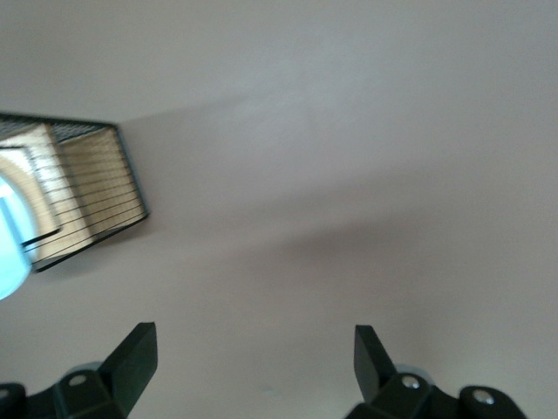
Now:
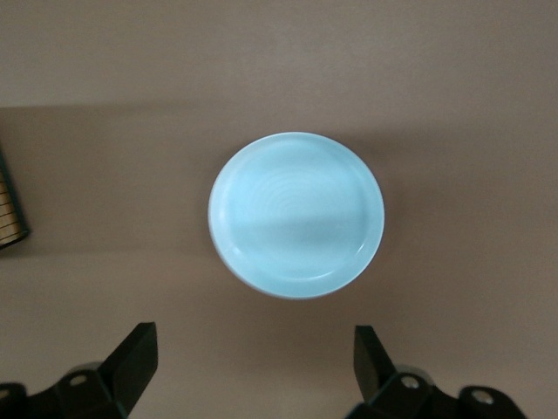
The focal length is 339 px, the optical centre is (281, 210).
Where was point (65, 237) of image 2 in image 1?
[176, 211]
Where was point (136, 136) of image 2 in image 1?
[227, 124]
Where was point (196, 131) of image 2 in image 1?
[269, 113]
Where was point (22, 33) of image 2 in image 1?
[143, 69]
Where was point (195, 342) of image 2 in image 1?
[283, 277]
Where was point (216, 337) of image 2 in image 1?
[299, 269]
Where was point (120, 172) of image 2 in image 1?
[217, 152]
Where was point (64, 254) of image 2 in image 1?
[175, 225]
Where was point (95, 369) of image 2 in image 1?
on the gripper
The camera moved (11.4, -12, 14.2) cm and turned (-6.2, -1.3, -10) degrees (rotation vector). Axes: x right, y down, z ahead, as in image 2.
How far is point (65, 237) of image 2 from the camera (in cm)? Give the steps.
In image 1: (176, 211)
Lens distortion: small
Corrected for the turn = (176, 211) rotated by (6.2, 1.3, 10) degrees = (188, 157)
Disparity in x = 188 − 65 = 123 px
Pixels from centre = 188 − 281 = -93 px
Depth = (focal length × move right − pixels from centre × move ahead) / disparity = (339 × 11.4 − (-93) × 14.2) / 123 = (3864.6 − (-1320.6)) / 123 = 5185.2 / 123 = 42.2 cm
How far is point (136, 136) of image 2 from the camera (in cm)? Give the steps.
In image 1: (227, 124)
Lens distortion: small
Corrected for the turn = (227, 124) rotated by (6.2, 1.3, 10) degrees = (253, 76)
Disparity in x = 253 − 136 = 117 px
Pixels from centre = 253 − 281 = -28 px
Depth = (focal length × move right − pixels from centre × move ahead) / disparity = (339 × 11.4 − (-28) × 14.2) / 117 = (3864.6 − (-397.6)) / 117 = 4262.2 / 117 = 36.4 cm
